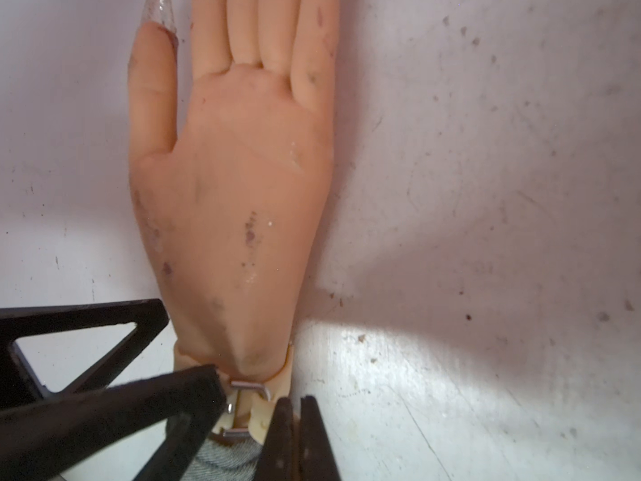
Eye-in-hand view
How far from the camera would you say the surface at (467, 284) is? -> ~10.5 centimetres
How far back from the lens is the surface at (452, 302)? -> ~10.9 centimetres
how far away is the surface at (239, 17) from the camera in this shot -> ~10.1 centimetres
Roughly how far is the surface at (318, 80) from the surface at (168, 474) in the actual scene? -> ~12.5 centimetres
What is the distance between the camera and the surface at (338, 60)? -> ~11.0 centimetres
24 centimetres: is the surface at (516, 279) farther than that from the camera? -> no
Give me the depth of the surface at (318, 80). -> ~9.7 centimetres
